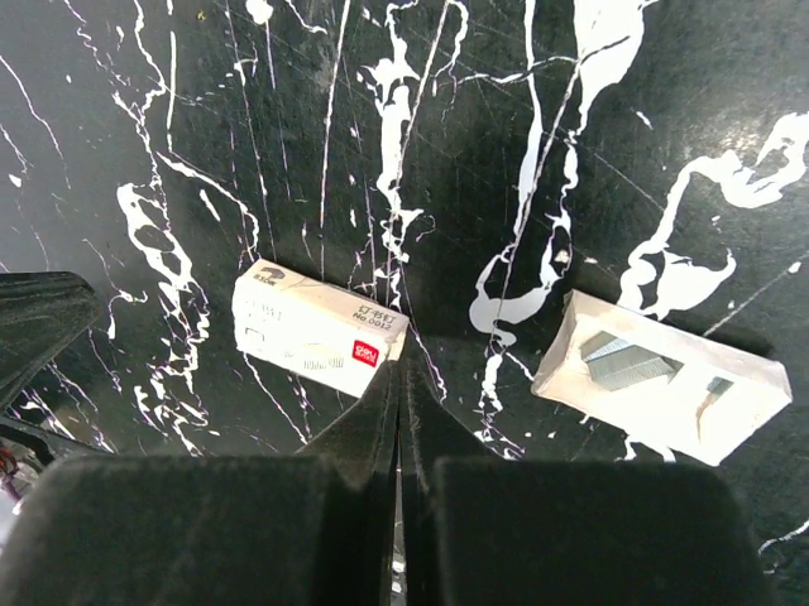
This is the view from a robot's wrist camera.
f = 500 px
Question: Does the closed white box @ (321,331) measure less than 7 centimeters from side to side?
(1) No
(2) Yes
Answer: (2)

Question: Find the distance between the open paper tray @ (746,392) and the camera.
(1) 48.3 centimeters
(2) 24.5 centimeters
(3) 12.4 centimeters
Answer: (3)

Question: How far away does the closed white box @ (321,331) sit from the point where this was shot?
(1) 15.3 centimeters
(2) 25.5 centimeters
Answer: (1)

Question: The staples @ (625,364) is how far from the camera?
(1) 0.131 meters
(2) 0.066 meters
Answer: (1)

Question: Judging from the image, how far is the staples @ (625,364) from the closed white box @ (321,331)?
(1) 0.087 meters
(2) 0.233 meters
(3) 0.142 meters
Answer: (1)

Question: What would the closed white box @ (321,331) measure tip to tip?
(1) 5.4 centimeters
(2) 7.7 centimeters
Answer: (1)

